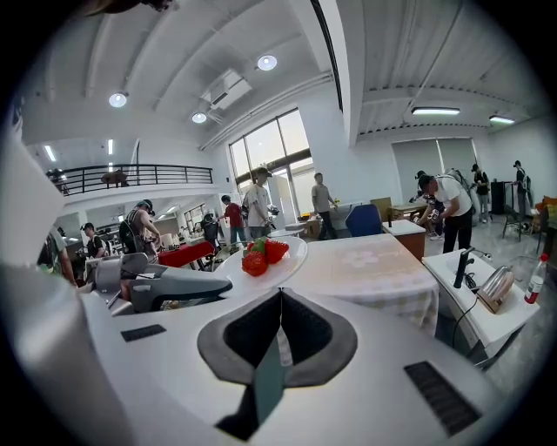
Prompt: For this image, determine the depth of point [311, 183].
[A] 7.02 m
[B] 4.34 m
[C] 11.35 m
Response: B

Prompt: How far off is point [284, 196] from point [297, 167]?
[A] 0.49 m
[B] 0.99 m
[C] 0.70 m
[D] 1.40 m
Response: D

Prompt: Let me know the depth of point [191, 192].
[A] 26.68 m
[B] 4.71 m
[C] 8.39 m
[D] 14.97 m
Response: B

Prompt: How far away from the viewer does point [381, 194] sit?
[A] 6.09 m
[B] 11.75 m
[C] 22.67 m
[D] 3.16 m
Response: D

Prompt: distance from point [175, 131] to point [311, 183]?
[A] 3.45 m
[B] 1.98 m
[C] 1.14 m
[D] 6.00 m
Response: D

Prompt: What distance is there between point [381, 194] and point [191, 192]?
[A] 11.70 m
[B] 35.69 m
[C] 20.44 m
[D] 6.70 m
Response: D

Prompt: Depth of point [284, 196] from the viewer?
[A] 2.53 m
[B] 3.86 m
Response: B

